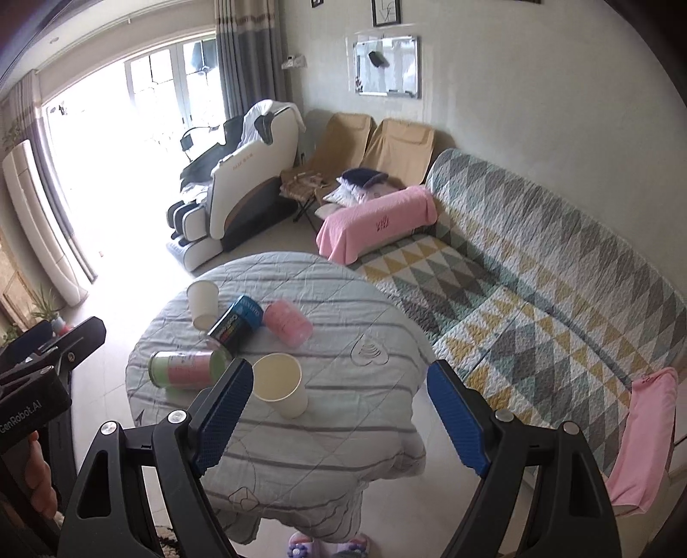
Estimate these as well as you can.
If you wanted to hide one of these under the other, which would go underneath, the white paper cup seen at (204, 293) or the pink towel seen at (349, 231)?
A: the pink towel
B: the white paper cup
B
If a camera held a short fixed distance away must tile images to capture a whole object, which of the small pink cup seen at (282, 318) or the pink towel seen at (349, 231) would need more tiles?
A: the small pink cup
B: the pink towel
B
